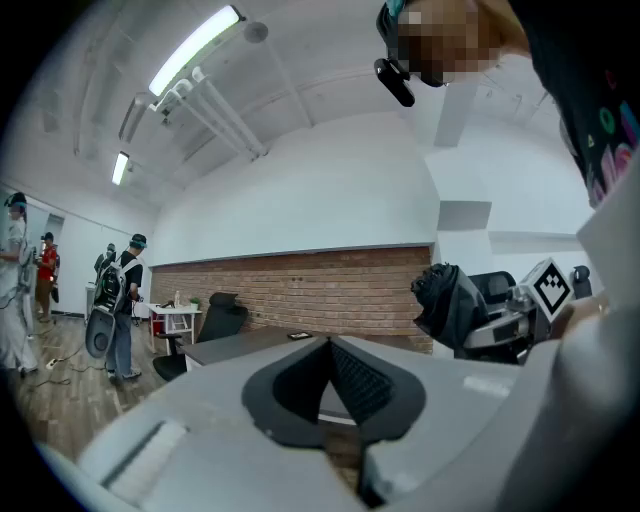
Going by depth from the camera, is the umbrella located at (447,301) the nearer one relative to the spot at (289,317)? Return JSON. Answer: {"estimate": true}
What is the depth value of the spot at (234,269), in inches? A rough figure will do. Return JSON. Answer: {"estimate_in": 62}
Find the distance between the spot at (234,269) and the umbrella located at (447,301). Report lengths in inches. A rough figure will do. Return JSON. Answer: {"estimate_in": 71}
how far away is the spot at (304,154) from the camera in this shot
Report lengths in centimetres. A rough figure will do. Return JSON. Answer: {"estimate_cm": 145}
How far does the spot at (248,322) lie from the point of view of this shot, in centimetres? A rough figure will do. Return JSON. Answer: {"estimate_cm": 136}
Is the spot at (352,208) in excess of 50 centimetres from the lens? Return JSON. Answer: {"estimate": true}
